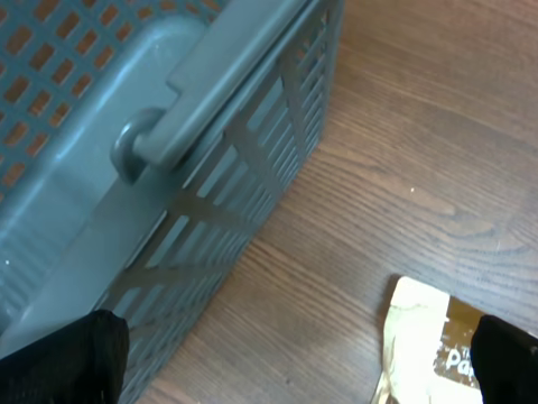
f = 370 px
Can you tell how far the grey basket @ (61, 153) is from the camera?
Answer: Around 38.5 cm.
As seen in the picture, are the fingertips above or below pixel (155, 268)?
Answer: Below.
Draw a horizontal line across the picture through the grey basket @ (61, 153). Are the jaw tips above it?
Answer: No.
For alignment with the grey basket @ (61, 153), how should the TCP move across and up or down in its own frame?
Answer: 24.9 cm to the left and 5.0 cm down.
